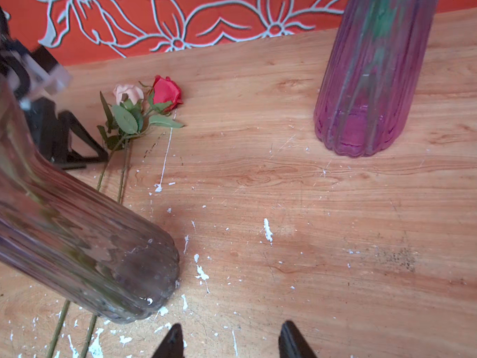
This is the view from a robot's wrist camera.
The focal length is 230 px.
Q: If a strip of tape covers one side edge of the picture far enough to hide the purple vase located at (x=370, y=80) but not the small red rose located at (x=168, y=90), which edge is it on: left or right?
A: right
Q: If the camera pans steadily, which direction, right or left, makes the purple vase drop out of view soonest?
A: left
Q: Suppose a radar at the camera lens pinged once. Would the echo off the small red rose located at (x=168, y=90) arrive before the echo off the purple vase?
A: no
